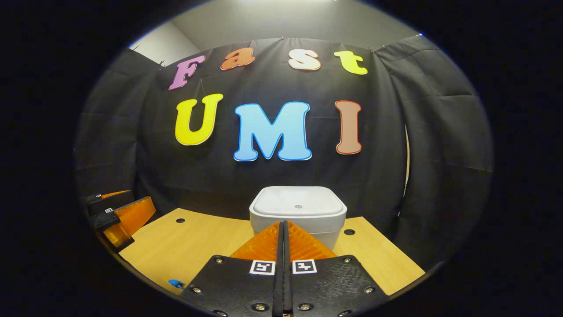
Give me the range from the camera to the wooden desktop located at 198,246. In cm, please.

Roughly 35.6 cm from the viewpoint.

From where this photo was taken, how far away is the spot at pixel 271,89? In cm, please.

Somewhere near 56.1 cm.

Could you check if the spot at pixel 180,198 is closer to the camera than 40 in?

Yes.

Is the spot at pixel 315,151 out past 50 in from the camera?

No.

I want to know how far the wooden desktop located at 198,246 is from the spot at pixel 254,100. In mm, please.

My estimate is 731 mm.

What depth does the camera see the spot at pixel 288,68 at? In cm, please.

About 55.4 cm from the camera.

